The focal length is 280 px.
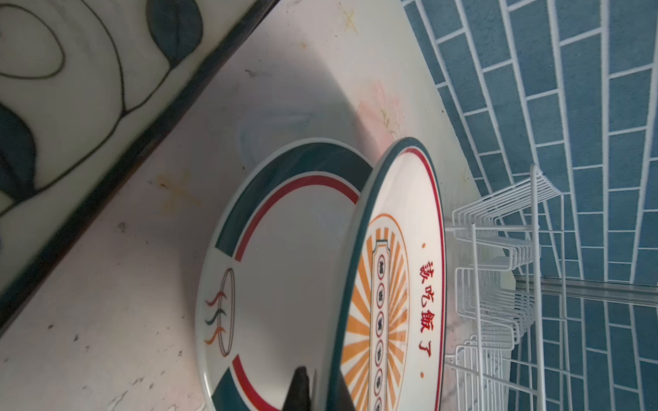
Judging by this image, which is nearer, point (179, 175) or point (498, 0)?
point (179, 175)

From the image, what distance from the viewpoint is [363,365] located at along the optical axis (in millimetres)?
129

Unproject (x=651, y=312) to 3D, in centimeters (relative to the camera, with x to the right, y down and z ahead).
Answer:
(71.2, 22.0, 66.1)

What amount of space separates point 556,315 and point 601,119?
54.2cm

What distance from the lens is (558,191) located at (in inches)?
20.81

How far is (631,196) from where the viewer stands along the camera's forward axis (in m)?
0.49

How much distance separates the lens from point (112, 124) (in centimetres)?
9.1

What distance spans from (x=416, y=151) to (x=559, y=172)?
0.48m

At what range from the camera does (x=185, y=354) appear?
0.14m

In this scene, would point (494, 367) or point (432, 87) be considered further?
point (494, 367)

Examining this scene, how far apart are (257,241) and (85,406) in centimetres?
9.4

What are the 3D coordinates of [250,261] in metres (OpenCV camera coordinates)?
(-0.041, 0.028, 0.145)

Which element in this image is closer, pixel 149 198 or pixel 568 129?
pixel 149 198

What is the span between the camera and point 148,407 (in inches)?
4.96

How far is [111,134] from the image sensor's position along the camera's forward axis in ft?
0.30

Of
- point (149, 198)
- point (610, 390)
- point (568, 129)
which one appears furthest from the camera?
point (610, 390)

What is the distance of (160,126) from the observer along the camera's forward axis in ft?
0.33

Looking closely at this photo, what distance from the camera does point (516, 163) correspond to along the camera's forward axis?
1.691 ft

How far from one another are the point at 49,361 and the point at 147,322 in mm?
34

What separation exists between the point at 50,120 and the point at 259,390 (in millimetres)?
134

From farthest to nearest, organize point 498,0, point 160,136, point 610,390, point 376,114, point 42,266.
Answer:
1. point 610,390
2. point 498,0
3. point 376,114
4. point 160,136
5. point 42,266

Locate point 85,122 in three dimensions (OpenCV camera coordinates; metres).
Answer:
(-0.077, -0.024, 0.087)

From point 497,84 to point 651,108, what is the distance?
174mm
